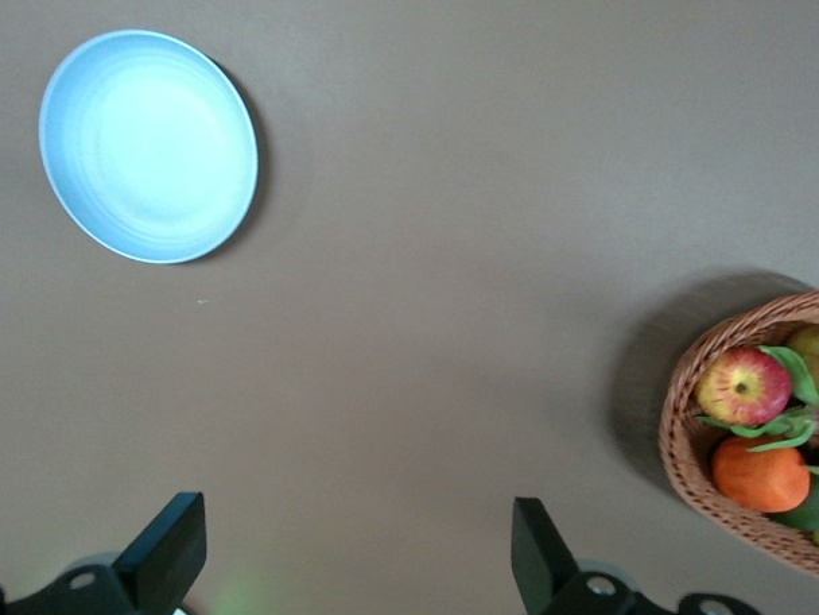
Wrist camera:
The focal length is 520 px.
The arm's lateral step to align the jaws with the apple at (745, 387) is 31.8 centimetres to the right.
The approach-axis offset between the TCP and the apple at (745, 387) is 28.8 centimetres.
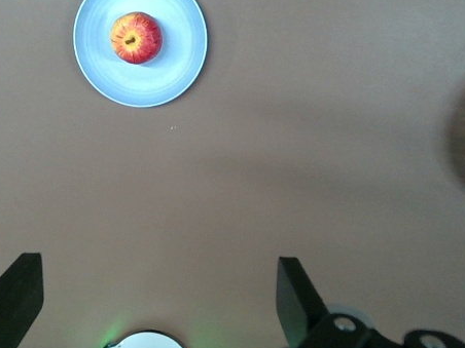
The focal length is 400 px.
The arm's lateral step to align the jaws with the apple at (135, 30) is 6.0 centimetres to the left.
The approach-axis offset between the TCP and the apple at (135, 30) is 40.5 centimetres.
